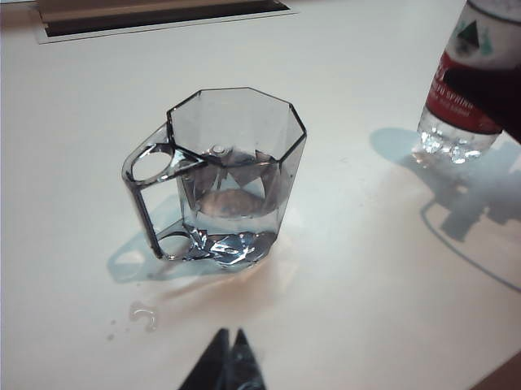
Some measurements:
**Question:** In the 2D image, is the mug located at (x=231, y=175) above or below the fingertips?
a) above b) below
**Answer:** a

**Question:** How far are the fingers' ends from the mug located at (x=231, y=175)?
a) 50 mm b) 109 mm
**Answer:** b

